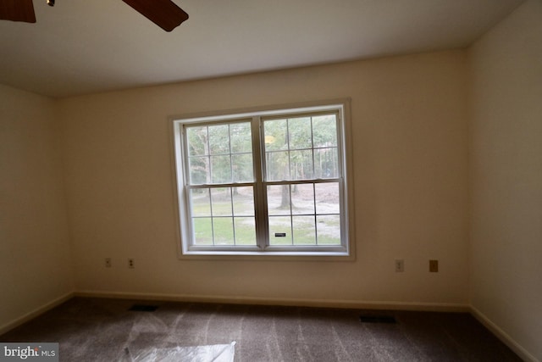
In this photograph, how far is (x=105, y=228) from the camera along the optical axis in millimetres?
2387

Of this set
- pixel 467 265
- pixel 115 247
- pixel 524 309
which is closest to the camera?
pixel 524 309

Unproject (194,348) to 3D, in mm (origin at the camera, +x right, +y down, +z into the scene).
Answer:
(-599, 1304, 1599)

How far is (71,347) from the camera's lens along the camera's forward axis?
1.68m

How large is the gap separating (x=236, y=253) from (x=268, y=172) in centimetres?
93

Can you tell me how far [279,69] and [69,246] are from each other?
3.18 meters

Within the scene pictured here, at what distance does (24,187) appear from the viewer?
2119mm

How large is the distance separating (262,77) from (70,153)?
241 cm

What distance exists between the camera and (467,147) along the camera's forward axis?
1.80 m

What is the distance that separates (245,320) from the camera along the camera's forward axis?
6.24 ft

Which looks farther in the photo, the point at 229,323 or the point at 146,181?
the point at 146,181

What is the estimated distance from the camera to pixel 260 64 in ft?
6.23

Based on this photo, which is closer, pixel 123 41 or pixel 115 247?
pixel 123 41

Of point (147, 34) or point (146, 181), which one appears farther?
point (146, 181)

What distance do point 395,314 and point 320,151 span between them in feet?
5.48

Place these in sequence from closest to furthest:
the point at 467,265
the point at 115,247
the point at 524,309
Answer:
the point at 524,309, the point at 467,265, the point at 115,247

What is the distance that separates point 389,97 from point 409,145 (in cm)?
48

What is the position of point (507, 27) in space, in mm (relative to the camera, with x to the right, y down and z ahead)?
(1626, -1053, 1405)

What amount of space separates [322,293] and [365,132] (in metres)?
1.63

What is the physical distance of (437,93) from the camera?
71.5 inches

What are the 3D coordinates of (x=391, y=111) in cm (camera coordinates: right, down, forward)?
(111, -64, 188)

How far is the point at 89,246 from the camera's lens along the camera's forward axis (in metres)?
2.43

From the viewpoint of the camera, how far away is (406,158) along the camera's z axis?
1.88 m
